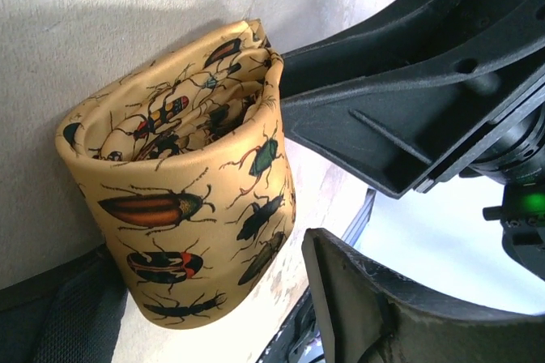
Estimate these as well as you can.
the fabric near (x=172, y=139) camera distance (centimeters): 13.1
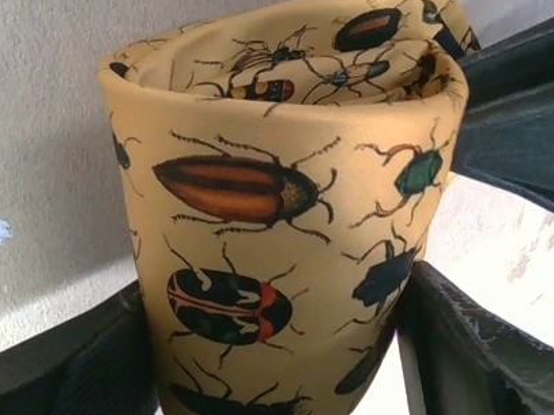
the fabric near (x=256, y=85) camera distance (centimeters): 14.2
